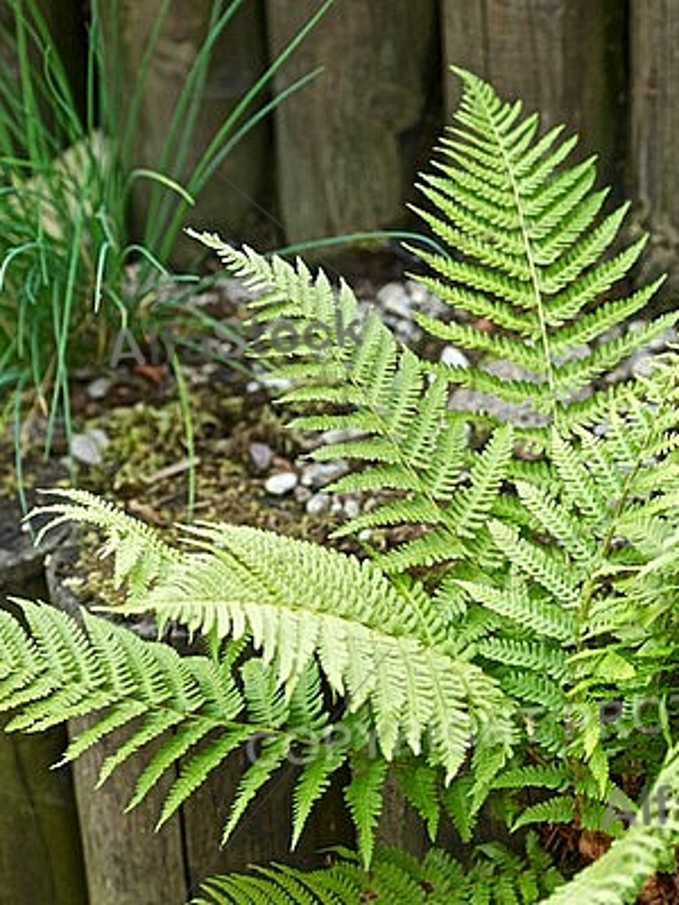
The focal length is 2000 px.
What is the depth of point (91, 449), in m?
3.115
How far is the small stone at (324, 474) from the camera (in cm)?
301.7
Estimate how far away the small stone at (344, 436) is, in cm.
310.5
